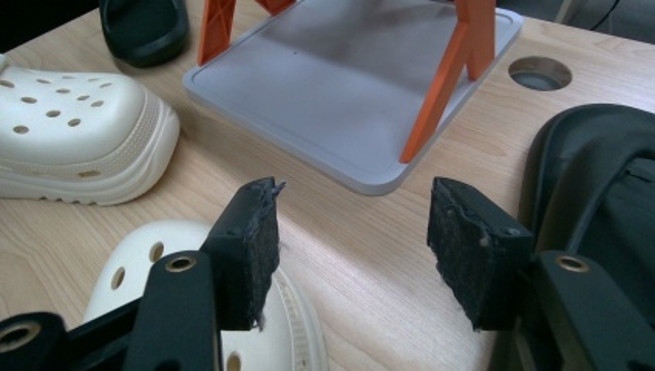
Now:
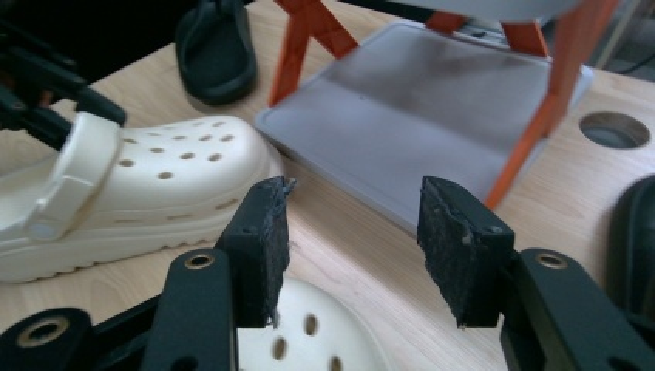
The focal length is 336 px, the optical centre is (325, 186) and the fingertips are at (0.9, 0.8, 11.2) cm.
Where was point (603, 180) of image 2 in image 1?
[526, 119]
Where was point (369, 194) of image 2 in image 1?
[298, 145]
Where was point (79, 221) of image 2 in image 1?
out of view
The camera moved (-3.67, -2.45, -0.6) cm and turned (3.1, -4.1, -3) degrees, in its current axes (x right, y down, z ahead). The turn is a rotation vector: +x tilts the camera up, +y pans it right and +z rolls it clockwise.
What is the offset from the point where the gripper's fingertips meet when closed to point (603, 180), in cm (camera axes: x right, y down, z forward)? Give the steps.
Same point in image 1: (526, 119)
Lens distortion: small
Corrected for the turn = (526, 119) rotated by (-3.1, 4.1, 3) degrees = (561, 147)
Shift in x = 561 - 603 = -42 px
Pixels from centre = 561 - 325 = 236 px
Depth = (focal length * move right - pixels from centre * move ahead) / shift = (336 * (-3.67) - 236 * (-0.6)) / (-42) = (-1233.12 - (-141.6)) / (-42) = -1091.52 / (-42) = 26.0 cm
Right of the camera ~ 21.7 cm
Down from the camera ~ -0.5 cm
From the fingertips = (right, down, depth) - fingertips = (21.7, -0.5, 26.0) - (0.9, 0.8, 11.2) = (20.8, -1.3, 14.8) cm
Between the fingers? no
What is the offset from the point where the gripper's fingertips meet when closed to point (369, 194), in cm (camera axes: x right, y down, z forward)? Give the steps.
Same point in image 1: (298, 145)
Lens distortion: small
Corrected for the turn = (298, 145) rotated by (-3.1, 4.1, 3) degrees = (324, 163)
Shift in x = 324 - 369 = -45 px
Pixels from centre = 324 - 325 = -1 px
Depth = (focal length * move right - pixels from centre * move ahead) / shift = (336 * (-3.67) - (-1) * (-0.6)) / (-45) = (-1233.12 - 0.6) / (-45) = -1233.72 / (-45) = 27.4 cm
Right of the camera = (x - centre x) * depth / focal length = (369 - 325) * 27.4 / 336 = 3.6 cm
Down from the camera = (y - centre y) * depth / focal length = (194 - 186) * 27.4 / 336 = 0.7 cm
From the fingertips = (right, down, depth) - fingertips = (3.6, 0.7, 27.4) - (0.9, 0.8, 11.2) = (2.7, -0.1, 16.2) cm
Between the fingers? no
